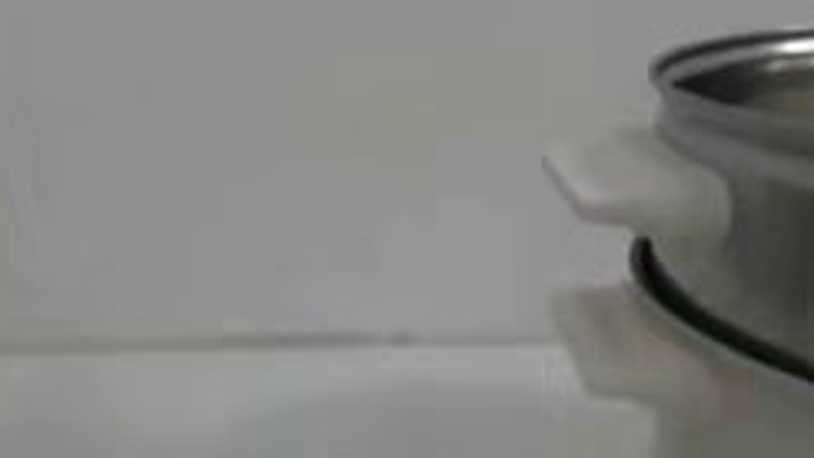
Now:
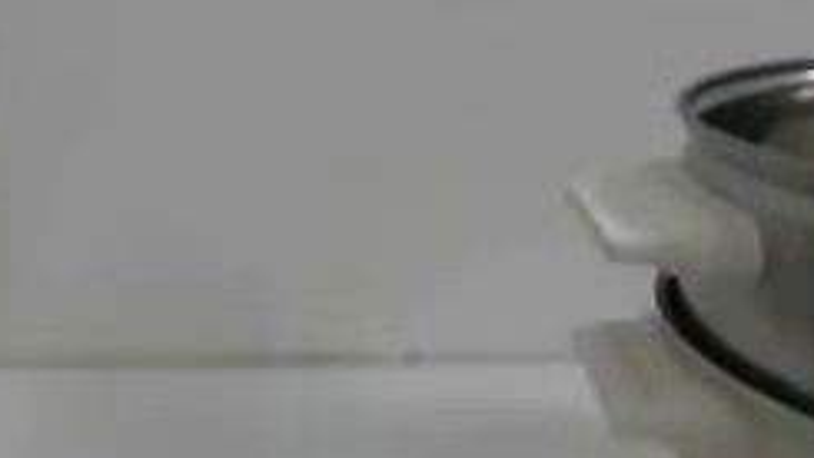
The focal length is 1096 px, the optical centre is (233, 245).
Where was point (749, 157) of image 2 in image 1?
[718, 116]
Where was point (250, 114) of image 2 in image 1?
[236, 97]
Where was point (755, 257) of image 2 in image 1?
[724, 211]
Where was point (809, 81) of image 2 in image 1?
[779, 53]
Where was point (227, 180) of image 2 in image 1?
[213, 163]
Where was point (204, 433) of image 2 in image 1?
[192, 413]
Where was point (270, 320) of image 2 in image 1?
[258, 302]
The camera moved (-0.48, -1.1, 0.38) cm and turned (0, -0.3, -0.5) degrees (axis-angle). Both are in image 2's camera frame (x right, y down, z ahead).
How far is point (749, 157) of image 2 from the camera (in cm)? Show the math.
Same point in image 1: (718, 116)
Lens distortion: small
With the camera's turn undone = (718, 116) rotated by (0, 0.3, 0.5) degrees = (726, 120)
Shift in y = 120 - 157 = -37 px
Pixels from centre = 120 - 245 = -125 px
Depth = (focal length * move down - pixels from centre * move ahead) / shift = (1096 * (-1.1) - (-125) * 0.38) / (-37) = (-1205.6 - (-47.5)) / (-37) = -1158.1 / (-37) = 31.3 cm
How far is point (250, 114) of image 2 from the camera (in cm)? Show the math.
Same point in image 1: (236, 97)
Lens distortion: small
With the camera's turn undone = (236, 97) rotated by (0, 0.3, 0.5) degrees = (243, 97)
Shift in y = 97 - 114 = -17 px
Pixels from centre = 97 - 245 = -148 px
Depth = (focal length * move down - pixels from centre * move ahead) / shift = (1096 * (-1.1) - (-148) * 0.38) / (-17) = (-1205.6 - (-56.24)) / (-17) = -1149.36 / (-17) = 67.6 cm
